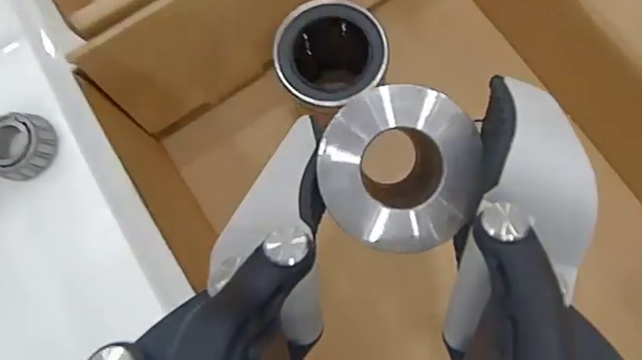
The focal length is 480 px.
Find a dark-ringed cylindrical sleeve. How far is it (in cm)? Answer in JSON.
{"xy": [331, 51], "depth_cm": 23.1}
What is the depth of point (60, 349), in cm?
24.9
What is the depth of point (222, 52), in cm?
25.4
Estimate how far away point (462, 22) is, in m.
0.291
